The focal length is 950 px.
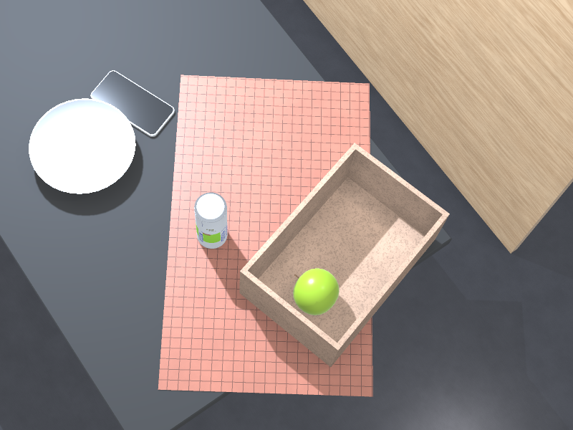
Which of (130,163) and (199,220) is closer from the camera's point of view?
(199,220)

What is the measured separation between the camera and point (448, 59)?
6.862 ft

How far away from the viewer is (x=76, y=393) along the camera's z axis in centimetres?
216.7

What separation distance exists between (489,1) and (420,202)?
19.19 inches

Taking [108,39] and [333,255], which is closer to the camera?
[333,255]

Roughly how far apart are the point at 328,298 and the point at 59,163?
544 mm

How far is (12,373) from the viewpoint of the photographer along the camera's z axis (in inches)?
85.67

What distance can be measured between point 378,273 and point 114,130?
0.539m

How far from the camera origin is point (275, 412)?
2175 mm

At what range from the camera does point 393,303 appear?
7.499 feet

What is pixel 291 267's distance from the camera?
64.76 inches

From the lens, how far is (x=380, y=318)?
2.270 meters

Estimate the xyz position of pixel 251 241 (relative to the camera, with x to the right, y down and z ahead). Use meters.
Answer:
(-0.062, 0.047, 1.662)

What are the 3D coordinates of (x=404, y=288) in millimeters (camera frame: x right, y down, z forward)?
(286, 178, 2301)

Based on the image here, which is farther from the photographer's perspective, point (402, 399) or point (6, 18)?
point (402, 399)

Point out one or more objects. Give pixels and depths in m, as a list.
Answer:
- bowl (82, 145): 1.709 m
- can (210, 220): 1.531 m

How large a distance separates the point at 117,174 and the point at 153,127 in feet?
0.387

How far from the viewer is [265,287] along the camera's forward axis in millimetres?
1507
